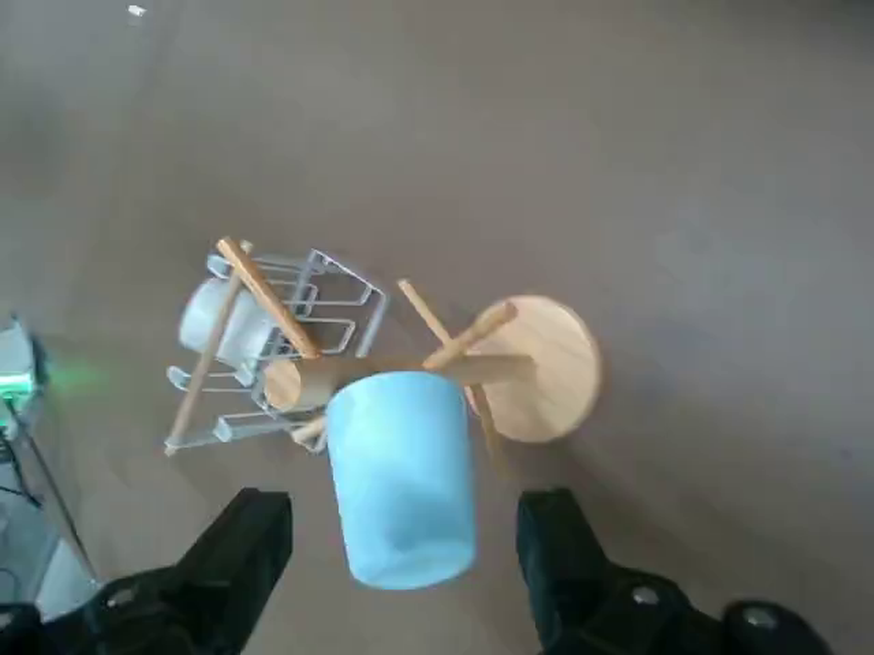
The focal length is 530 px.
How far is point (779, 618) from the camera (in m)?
0.082
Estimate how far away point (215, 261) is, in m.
0.559
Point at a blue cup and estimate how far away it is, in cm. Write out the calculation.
Position in the image: (399, 444)
Edge pixels: (390, 372), (415, 586)
Size in the image = √((415 - 390)² + (586 - 372)²) = 215 px
True size ≈ 10.2 cm
Distance = focal length · true size / size in the image = 530 · 10.2 / 215 = 25.1 cm
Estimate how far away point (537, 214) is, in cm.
54.5
